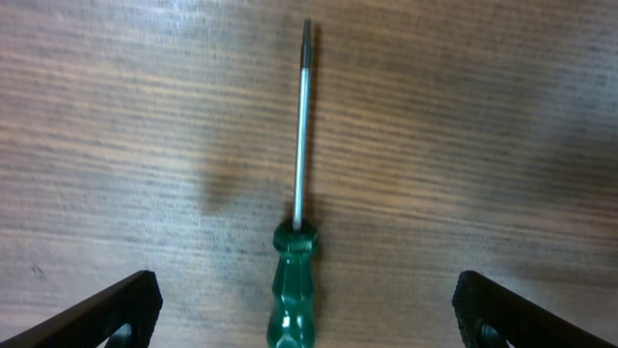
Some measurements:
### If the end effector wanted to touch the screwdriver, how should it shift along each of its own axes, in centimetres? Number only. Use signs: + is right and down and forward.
[-1, +3, +1]

